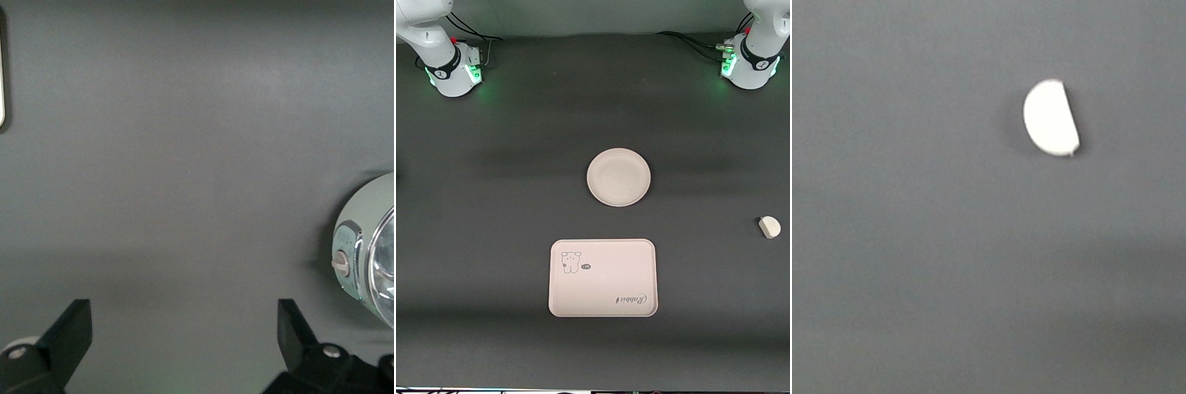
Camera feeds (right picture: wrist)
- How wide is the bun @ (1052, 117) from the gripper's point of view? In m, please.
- 0.044 m
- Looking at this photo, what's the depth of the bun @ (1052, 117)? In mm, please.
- 495 mm
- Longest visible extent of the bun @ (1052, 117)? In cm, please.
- 6.7 cm
